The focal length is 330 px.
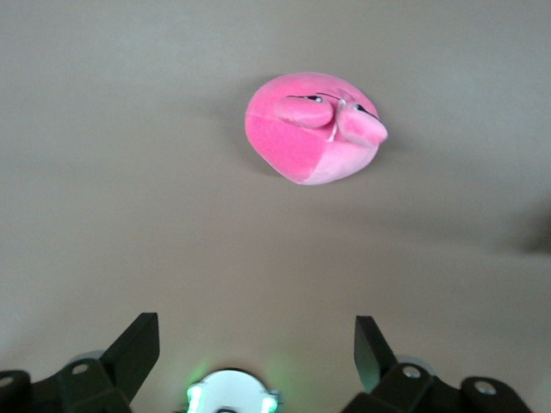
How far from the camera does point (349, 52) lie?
49.5cm

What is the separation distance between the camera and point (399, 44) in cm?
48.9

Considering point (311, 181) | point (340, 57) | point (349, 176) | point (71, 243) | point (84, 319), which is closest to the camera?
point (311, 181)

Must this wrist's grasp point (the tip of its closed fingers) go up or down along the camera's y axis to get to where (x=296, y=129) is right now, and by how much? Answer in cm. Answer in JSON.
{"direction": "up", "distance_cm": 15.6}

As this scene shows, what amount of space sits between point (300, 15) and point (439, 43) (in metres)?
0.209

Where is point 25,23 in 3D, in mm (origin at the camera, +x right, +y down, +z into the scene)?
(-373, -276, 491)

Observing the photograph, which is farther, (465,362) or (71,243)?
(465,362)

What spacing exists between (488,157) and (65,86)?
676mm

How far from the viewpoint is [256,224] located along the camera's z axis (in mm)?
571

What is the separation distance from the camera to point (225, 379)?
66.3 centimetres

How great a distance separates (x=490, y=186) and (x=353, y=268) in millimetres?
263

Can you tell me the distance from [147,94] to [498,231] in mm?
621

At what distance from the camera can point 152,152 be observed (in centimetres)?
53.9

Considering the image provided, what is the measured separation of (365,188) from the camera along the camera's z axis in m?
0.552

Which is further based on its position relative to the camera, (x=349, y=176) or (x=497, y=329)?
(x=497, y=329)

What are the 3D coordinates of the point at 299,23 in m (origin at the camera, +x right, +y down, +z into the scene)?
(0.031, -0.274, 0.487)

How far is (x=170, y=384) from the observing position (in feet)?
2.255

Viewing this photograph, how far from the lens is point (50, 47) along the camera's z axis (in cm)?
49.9

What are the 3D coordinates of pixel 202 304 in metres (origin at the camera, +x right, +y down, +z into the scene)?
(-0.141, 0.176, 0.623)

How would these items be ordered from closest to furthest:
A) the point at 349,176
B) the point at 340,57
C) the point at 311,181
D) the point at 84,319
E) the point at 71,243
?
the point at 311,181 < the point at 340,57 < the point at 349,176 < the point at 71,243 < the point at 84,319

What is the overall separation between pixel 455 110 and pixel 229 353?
0.588 m

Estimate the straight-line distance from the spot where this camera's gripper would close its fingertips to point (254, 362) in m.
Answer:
0.550

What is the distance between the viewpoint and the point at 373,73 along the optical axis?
1.647 ft

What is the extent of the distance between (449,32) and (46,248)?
758 mm

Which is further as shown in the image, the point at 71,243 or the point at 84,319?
the point at 84,319

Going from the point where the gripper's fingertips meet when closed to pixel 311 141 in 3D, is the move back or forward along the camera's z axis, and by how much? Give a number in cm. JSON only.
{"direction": "forward", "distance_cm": 22.7}

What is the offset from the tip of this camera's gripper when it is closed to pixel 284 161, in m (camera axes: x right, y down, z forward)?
(0.018, -0.124, 0.259)
